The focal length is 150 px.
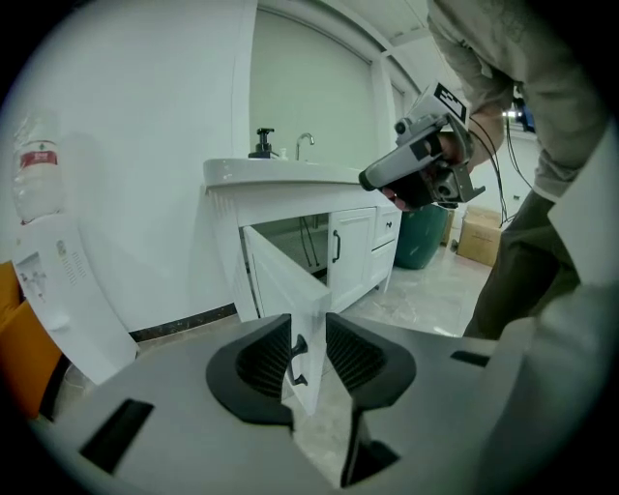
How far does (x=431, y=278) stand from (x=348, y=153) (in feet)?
4.798

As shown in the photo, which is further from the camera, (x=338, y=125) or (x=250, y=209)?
(x=338, y=125)

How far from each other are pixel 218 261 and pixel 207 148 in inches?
23.77

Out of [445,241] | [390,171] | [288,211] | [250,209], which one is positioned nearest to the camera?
[390,171]

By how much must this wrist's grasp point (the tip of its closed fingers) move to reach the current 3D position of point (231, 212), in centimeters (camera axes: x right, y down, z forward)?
(-18.1, -13.0, 18.8)

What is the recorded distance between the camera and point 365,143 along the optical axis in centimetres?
138.2

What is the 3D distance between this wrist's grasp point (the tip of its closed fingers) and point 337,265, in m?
0.487

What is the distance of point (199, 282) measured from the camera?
0.716 meters

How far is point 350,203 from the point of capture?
0.527m

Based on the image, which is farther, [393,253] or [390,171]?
[393,253]

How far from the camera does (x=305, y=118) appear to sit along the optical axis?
0.925 m

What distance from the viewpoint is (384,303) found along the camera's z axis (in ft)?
3.120

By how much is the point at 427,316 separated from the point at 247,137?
1.578 m

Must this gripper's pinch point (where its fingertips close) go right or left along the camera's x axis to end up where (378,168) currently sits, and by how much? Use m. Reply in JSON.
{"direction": "right", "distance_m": 0.067}

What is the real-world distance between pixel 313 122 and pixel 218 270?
4.260 ft

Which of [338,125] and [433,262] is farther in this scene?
[433,262]

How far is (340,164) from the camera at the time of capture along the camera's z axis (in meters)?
1.260

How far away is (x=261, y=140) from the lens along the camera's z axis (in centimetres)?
35.3

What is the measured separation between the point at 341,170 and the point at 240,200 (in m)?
0.312

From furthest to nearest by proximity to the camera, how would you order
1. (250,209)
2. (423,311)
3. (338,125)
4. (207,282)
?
1. (338,125)
2. (423,311)
3. (207,282)
4. (250,209)

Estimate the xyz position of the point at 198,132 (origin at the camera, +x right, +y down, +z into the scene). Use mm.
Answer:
(-539, -555, 498)

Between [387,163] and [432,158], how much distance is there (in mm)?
60

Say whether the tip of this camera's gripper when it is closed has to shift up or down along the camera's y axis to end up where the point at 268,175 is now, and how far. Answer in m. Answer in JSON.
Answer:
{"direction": "up", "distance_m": 0.209}

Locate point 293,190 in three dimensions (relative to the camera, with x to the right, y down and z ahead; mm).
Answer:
(-43, -149, 374)

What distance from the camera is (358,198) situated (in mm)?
547

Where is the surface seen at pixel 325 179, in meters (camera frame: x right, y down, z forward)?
(0.044, -0.192, 0.393)

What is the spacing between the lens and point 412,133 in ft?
0.495
